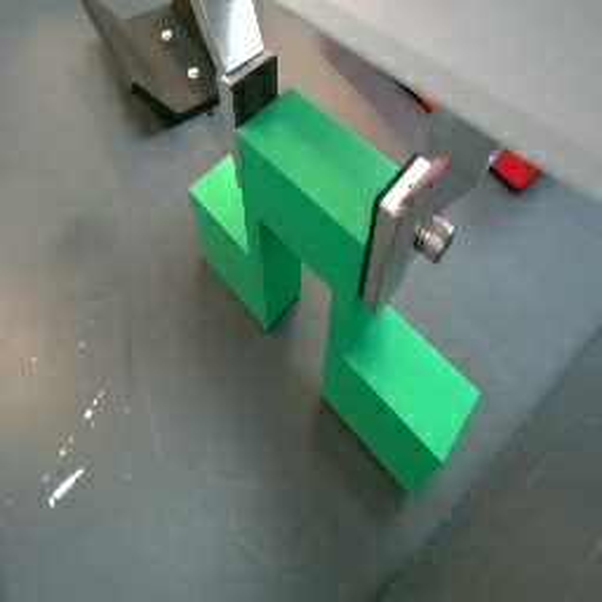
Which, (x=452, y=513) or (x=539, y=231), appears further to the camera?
(x=539, y=231)

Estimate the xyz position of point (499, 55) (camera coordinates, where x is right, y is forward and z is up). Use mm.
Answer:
(35, 62, 32)

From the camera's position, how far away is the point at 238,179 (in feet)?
0.522

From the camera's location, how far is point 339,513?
0.586ft

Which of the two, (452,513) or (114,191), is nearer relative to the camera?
(452,513)

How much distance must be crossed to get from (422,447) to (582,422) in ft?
0.304

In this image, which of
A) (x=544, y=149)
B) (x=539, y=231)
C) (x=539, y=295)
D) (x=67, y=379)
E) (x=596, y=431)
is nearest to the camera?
(x=544, y=149)

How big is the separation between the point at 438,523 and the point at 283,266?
12.4 centimetres

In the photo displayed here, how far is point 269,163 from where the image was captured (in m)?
0.134

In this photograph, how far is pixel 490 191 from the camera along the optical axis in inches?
10.71

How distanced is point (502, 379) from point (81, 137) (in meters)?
0.319

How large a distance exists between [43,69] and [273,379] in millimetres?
293

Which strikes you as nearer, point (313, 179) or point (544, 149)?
point (544, 149)

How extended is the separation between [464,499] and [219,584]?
122mm

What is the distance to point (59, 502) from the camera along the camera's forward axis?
17.6cm

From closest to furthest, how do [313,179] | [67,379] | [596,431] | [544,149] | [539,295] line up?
[544,149] < [313,179] < [596,431] < [67,379] < [539,295]

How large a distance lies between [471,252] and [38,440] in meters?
0.271

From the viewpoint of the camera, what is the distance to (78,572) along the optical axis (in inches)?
6.49

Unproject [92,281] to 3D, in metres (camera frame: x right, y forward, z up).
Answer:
(-0.126, 0.228, 0.009)

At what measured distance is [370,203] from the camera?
123 millimetres

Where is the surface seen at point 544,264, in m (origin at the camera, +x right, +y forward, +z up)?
(0.169, 0.246, 0.018)

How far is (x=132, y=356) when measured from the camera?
20.8 centimetres

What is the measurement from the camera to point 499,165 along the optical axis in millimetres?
271
